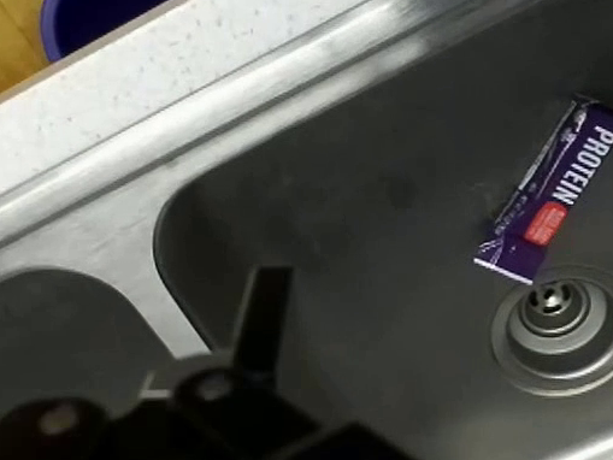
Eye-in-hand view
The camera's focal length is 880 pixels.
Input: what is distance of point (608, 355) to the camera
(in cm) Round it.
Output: 67 cm.
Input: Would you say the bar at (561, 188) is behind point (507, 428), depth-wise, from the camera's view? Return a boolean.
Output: False
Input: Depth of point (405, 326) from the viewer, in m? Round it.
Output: 0.66 m.
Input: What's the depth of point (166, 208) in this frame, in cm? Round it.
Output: 47 cm.
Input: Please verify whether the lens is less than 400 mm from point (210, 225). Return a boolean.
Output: False
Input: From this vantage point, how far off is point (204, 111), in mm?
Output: 443 mm.
